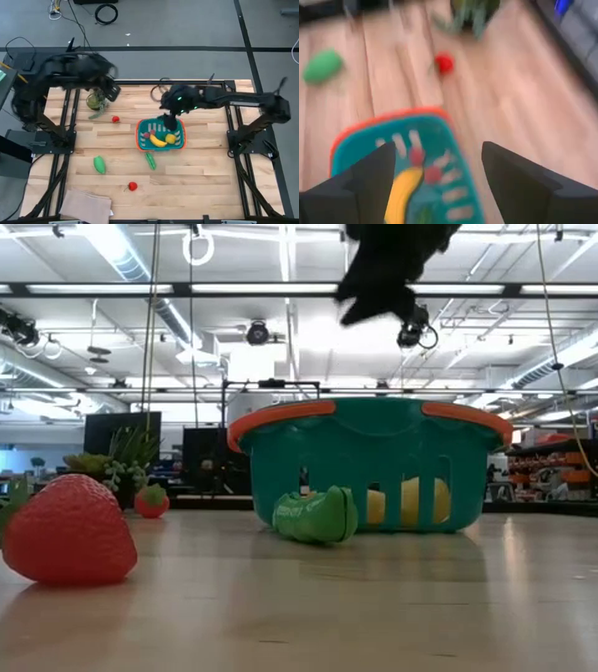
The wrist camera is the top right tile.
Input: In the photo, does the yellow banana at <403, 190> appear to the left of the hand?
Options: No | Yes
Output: Yes
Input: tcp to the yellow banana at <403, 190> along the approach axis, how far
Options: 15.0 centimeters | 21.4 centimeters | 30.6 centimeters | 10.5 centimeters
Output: 15.0 centimeters
